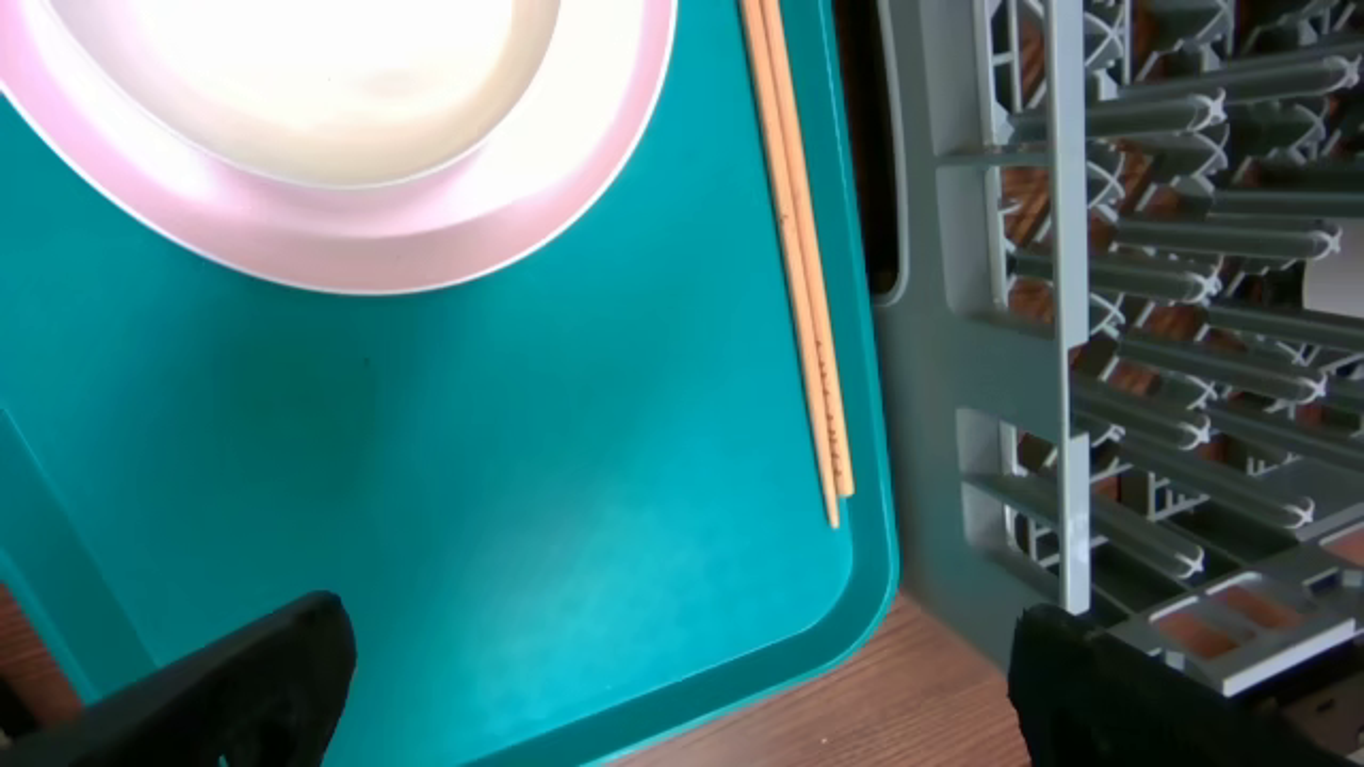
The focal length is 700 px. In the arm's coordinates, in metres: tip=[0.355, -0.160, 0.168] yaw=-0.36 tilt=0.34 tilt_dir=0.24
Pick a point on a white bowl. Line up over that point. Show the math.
White bowl: at (337, 94)
Going straight down, the gripper lands at: (549, 359)
Error right in the picture ≈ -0.061 m
Error up in the picture ≈ 0.088 m
Picture right, in the arm's axes = (cos(yaw), sin(yaw)) = (cos(-0.36), sin(-0.36)) = (0.936, -0.352)
Picture up, in the arm's axes = (-sin(yaw), cos(yaw)) = (0.352, 0.936)
Move = error right * picture right + error up * picture up = -0.061 * (0.936, -0.352) + 0.088 * (0.352, 0.936) = (-0.026, 0.104) m
Goal = tip + move = (0.355, -0.160) + (-0.026, 0.104) = (0.329, -0.056) m
Distance to move = sqrt((-0.026)^2 + 0.104^2) = 0.107 m
Already lined up (within 0.02 m)? 0.107 >= 0.02, so no
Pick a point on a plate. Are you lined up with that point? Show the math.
Plate: at (418, 235)
Going straight down, the gripper lands at: (549, 359)
Error right in the picture ≈ -0.041 m
Error up in the picture ≈ 0.046 m
Picture right, in the arm's axes = (cos(yaw), sin(yaw)) = (cos(-0.36), sin(-0.36)) = (0.936, -0.352)
Picture up, in the arm's axes = (-sin(yaw), cos(yaw)) = (0.352, 0.936)
Move = error right * picture right + error up * picture up = -0.041 * (0.936, -0.352) + 0.046 * (0.352, 0.936) = (-0.022, 0.057) m
Goal = tip + move = (0.355, -0.160) + (-0.022, 0.057) = (0.333, -0.103) m
Distance to move = sqrt((-0.022)^2 + 0.057^2) = 0.061 m
Lined up (within 0.02 m)? 0.061 >= 0.02, so no
